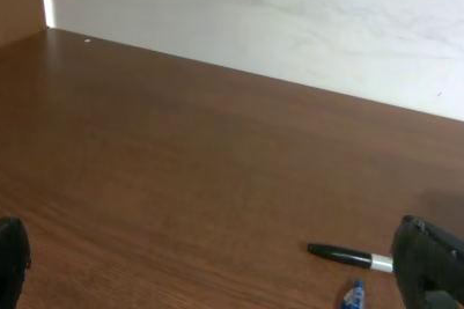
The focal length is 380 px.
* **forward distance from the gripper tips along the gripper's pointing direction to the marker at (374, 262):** 0.15 metres.
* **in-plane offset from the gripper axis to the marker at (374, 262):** Right: 0.13 metres, down: 0.18 metres.
